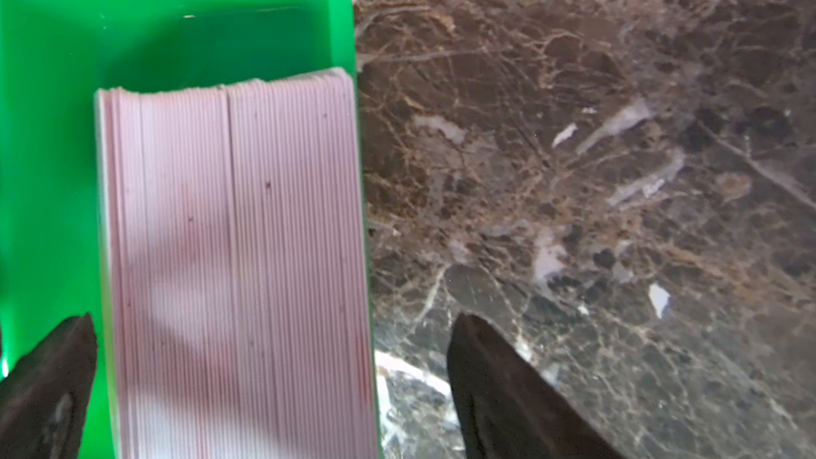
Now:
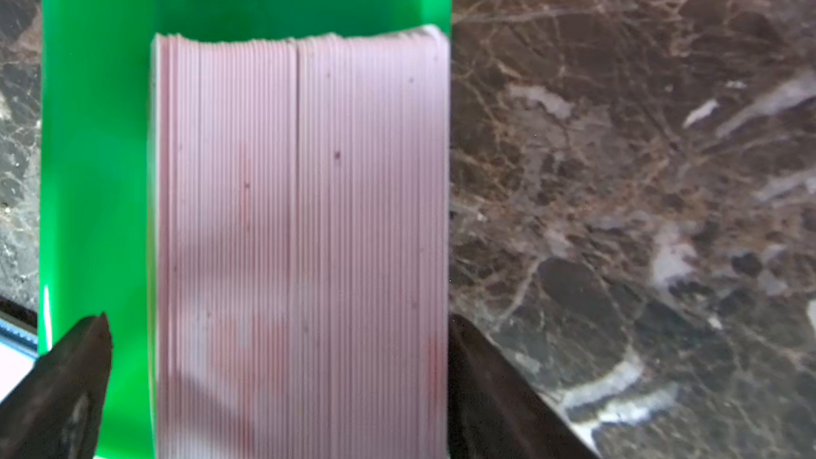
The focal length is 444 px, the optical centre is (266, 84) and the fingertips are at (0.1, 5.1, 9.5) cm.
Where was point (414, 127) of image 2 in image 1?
[330, 156]
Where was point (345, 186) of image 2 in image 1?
[276, 212]
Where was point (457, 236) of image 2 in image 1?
[376, 251]
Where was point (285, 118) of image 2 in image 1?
[220, 156]
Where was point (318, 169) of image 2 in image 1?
[253, 199]
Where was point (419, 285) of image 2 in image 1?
[344, 292]
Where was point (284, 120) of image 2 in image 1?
[220, 158]
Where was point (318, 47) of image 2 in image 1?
[245, 91]
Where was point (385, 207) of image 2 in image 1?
[311, 227]
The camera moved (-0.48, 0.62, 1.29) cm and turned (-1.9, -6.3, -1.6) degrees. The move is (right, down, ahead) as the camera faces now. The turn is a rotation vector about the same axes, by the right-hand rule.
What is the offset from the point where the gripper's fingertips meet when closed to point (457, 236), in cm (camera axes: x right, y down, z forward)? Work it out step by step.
Same point in image 1: (376, 251)
Lens distortion: small
Without the rotation = (376, 251) rotated by (1.9, 6.3, 1.6) degrees = (423, 243)
Disparity in x = 423 − 457 = -34 px
Pixels from centre = 423 − 266 = 157 px
Depth = (focal length × move right − pixels from centre × move ahead) ÷ disparity = (444 × (-0.48) − 157 × 1.29) ÷ (-34) = (-213.12 − 202.53) ÷ (-34) = -415.65 ÷ (-34) = 12.2 cm
Right of the camera ≈ 5.3 cm
Down from the camera ≈ 3.9 cm
Offset = (right, down, depth) − fingertips = (5.3, 3.9, 12.2) − (0.1, 5.1, 9.5) = (5.2, -1.2, 2.7) cm
Would the fingertips close on that exact spot? no
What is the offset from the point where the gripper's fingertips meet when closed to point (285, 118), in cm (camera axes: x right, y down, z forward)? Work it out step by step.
Same point in image 1: (220, 156)
Lens distortion: small, but non-square pixels can throw off triangulation
Depth by eye ≈ 8.3 cm
Right of the camera = (x − centre x) × depth ÷ focal length = (285 − 266) × 8.3 ÷ 444 = 0.4 cm
Down from the camera = (y − centre y) × depth ÷ focal length = (118 − 84) × 8.3 ÷ 444 = 0.6 cm
Offset = (right, down, depth) − fingertips = (0.4, 0.6, 8.3) − (0.1, 5.1, 9.5) = (0.3, -4.5, -1.2) cm
Would the fingertips close on that exact spot? no
